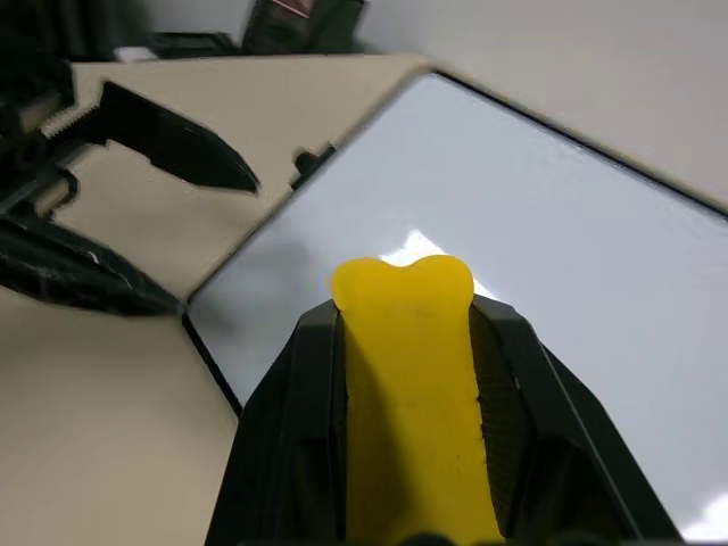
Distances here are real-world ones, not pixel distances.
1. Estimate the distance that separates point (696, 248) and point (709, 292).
roughly 0.02 m
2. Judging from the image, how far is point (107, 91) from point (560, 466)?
roughly 0.21 m
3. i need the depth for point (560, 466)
roughly 0.06 m
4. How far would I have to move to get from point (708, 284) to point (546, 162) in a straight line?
roughly 0.09 m
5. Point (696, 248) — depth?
roughly 0.19 m
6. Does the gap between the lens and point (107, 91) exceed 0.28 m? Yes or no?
no
